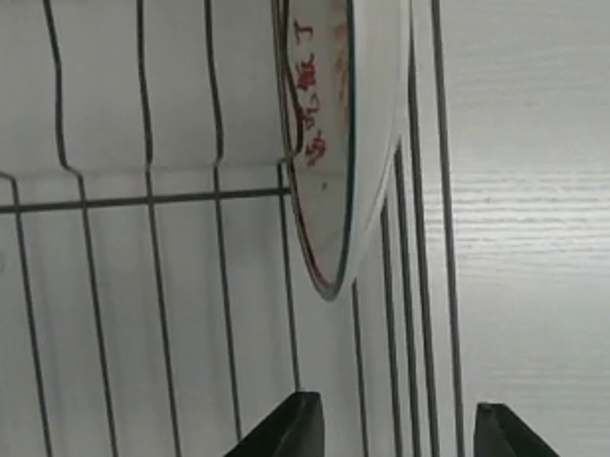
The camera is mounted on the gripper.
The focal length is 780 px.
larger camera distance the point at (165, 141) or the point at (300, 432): The point at (165, 141)
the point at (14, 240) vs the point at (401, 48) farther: The point at (14, 240)
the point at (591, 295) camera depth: 15.0 inches
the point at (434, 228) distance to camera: 15.2 inches
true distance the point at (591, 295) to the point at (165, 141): 8.9 inches
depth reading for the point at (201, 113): 15.5 inches
